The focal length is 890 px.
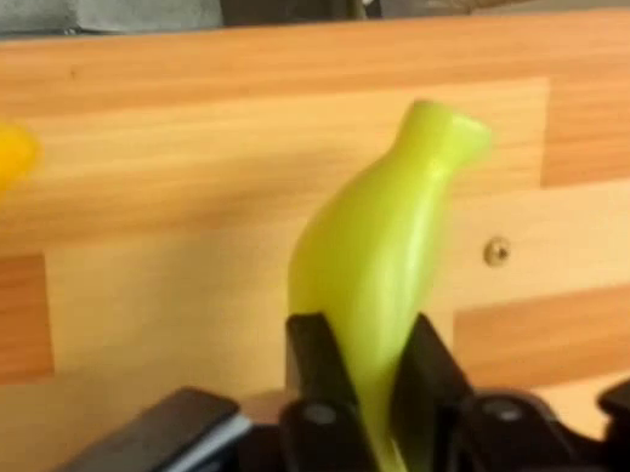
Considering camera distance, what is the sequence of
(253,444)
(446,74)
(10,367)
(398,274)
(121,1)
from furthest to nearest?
(121,1) > (446,74) > (10,367) > (398,274) > (253,444)

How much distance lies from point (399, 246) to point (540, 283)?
85 millimetres

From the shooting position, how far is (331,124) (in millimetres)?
206

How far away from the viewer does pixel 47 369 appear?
7.66 inches

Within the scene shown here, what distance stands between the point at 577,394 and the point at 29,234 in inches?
6.14

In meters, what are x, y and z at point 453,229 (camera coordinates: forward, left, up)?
(0.225, -0.034, 0.001)

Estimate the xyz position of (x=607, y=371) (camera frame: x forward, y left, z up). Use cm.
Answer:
(25.5, -8.0, -3.8)

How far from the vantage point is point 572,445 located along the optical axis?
130 mm

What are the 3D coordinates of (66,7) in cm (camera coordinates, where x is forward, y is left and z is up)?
(74.4, 21.0, 19.3)

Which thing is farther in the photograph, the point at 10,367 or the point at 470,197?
the point at 470,197

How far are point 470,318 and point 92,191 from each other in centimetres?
10.4

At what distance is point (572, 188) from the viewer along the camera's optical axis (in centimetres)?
23.5

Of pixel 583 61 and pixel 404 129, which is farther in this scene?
pixel 583 61

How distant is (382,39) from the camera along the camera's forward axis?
206 mm

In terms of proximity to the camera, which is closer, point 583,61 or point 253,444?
point 253,444

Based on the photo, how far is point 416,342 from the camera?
160 mm

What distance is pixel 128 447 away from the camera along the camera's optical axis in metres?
0.114

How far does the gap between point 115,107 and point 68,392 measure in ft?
0.215

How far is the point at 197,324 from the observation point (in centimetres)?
20.6

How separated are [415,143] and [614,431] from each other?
68 millimetres

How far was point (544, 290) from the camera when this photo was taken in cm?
24.1

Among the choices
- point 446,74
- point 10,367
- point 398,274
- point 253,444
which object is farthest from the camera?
point 446,74

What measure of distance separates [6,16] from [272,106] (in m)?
0.600
